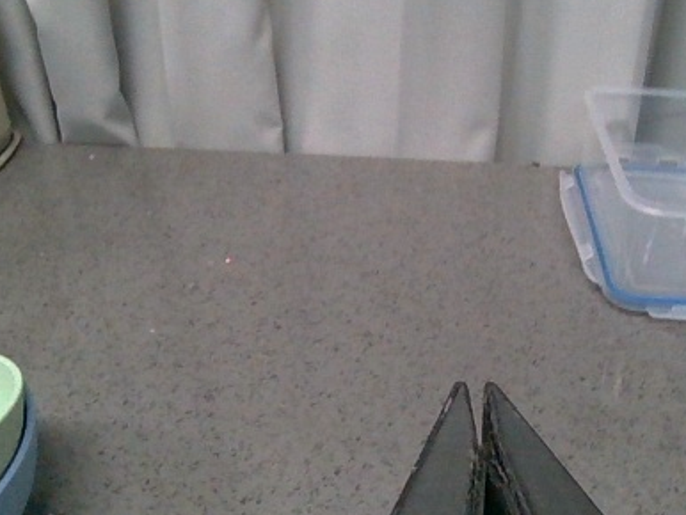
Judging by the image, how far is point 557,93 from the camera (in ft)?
1.972

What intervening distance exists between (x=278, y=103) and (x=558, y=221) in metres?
0.274

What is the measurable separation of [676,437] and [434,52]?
1.208ft

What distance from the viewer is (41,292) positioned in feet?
1.612

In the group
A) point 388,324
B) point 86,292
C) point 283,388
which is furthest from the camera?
point 86,292

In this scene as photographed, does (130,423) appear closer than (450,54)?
Yes

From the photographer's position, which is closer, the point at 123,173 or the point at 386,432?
the point at 386,432

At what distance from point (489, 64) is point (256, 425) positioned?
37.3 centimetres

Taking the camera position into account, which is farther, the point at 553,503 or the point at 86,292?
the point at 86,292

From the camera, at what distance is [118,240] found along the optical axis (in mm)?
544

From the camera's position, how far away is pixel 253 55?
0.615m

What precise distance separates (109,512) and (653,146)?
516 millimetres

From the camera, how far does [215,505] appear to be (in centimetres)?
33.1

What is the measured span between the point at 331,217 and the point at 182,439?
0.780 ft

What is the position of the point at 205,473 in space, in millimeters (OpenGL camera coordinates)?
(-65, -104, -348)

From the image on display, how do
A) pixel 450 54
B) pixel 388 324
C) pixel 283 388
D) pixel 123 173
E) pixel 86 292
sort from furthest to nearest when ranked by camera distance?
pixel 123 173, pixel 450 54, pixel 86 292, pixel 388 324, pixel 283 388

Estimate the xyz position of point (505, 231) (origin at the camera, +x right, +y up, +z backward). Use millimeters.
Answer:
(123, 20, -529)

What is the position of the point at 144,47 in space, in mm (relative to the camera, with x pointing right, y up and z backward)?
(-176, 188, -641)

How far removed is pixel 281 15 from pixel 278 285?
256mm

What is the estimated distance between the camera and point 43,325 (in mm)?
458

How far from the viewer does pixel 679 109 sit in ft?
1.924

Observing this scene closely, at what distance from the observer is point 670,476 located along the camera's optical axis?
33.0 cm

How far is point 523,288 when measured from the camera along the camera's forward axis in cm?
46.8
